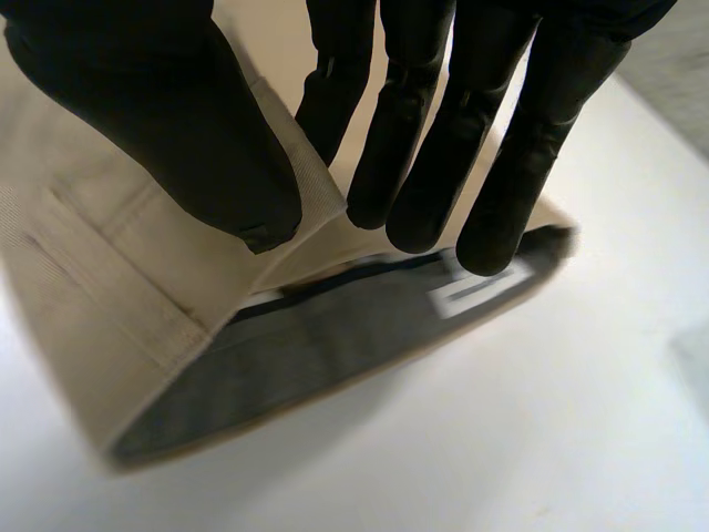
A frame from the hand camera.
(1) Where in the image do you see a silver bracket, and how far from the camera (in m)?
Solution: I don't see the silver bracket anywhere in the frame.
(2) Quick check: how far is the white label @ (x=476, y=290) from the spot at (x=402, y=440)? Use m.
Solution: About 0.103 m.
